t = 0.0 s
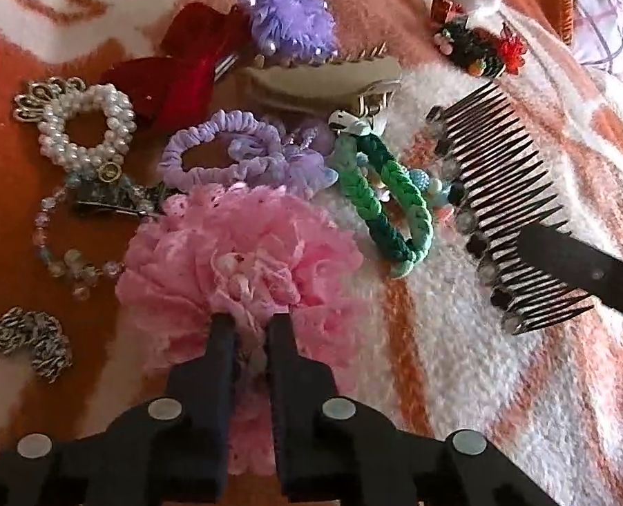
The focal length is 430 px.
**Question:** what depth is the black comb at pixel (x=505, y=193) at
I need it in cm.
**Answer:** 17.6 centimetres.

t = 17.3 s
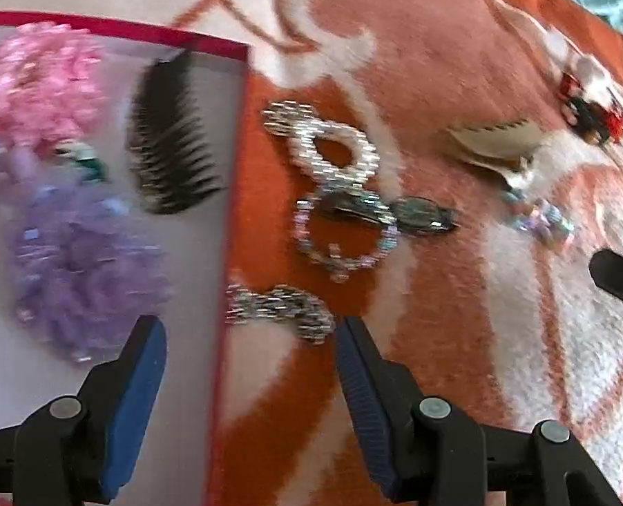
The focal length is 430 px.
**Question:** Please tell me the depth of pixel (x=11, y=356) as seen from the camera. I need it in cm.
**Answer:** 15.2 centimetres.

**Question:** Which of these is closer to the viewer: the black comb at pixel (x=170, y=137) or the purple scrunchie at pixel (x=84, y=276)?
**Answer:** The purple scrunchie.

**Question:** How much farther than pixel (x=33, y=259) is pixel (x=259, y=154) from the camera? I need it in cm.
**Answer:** 12.4 centimetres.

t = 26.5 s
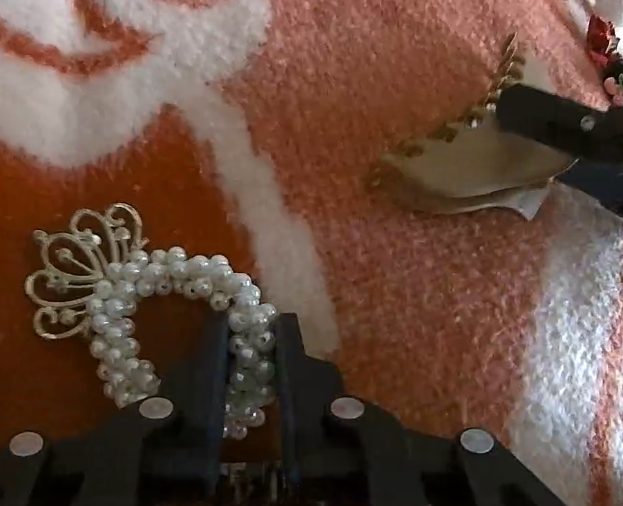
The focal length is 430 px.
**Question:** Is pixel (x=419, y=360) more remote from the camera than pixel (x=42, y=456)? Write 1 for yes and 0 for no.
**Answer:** 1

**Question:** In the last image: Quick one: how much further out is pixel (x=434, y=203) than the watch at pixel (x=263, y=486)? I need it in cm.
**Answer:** 4.0 centimetres.

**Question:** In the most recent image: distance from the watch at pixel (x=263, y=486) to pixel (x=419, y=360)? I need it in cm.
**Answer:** 6.1 centimetres.

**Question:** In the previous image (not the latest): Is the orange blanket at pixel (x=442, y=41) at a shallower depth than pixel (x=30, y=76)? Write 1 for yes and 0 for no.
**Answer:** 0

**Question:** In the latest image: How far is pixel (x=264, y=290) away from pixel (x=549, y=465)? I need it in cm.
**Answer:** 12.2 centimetres.

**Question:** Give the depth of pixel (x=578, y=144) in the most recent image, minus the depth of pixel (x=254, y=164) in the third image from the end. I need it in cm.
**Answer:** -6.2 centimetres.

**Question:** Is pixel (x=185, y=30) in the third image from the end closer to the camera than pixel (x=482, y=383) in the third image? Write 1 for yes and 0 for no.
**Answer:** 0

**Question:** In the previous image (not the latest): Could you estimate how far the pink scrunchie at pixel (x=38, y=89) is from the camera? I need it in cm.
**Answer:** 18.1 centimetres.

